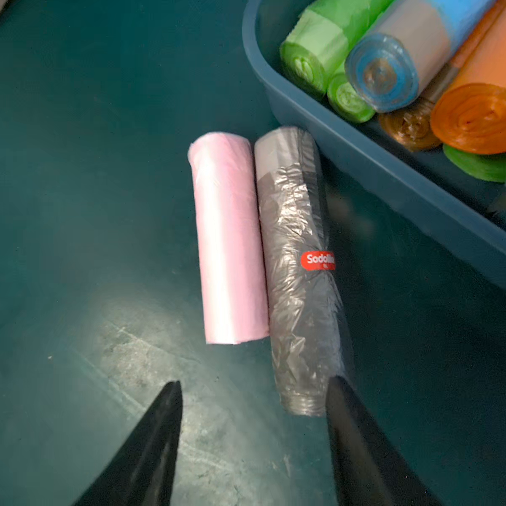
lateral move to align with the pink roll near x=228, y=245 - Left by 1.3 cm.
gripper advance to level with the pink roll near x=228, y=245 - 9.6 cm.
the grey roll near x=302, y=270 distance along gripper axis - 7.7 cm.
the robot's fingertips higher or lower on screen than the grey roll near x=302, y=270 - Lower.
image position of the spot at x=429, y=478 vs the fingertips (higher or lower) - Lower.
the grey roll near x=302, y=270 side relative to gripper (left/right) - Right.
